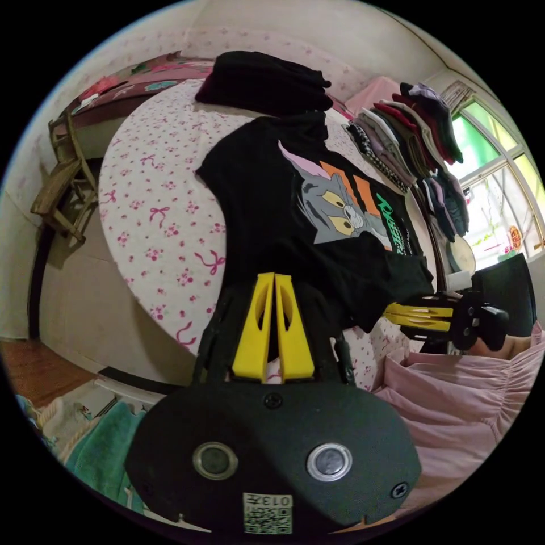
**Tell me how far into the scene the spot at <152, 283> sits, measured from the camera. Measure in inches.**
roughly 6.1 in

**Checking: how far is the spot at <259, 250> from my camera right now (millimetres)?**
roughly 215 mm

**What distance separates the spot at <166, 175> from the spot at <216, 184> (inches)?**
roughly 3.3 in

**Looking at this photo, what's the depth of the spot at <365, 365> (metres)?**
roughly 0.250 m

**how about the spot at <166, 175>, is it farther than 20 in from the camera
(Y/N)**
N

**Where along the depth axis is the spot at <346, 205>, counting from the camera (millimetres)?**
roughly 325 mm

